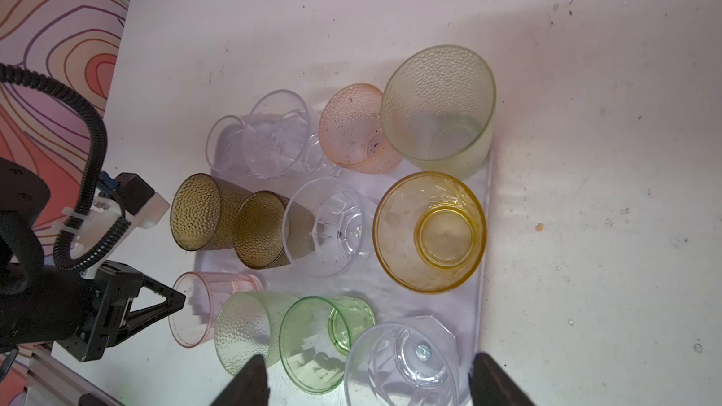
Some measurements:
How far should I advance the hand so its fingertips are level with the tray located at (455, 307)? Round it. 15cm
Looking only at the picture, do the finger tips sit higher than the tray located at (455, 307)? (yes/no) No
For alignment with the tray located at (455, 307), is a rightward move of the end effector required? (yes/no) Yes
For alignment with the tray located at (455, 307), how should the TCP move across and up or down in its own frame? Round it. Right 9cm, down 13cm
